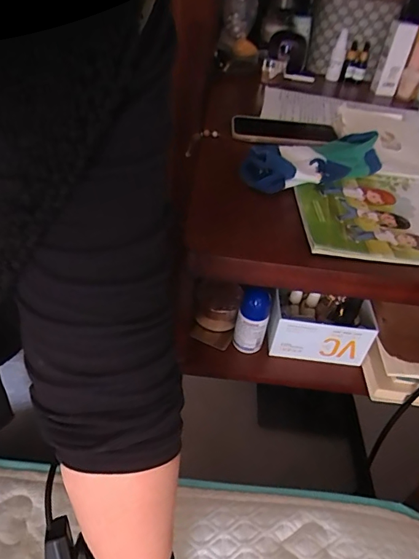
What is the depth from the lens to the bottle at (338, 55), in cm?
91.8
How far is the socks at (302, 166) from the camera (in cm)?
58.0
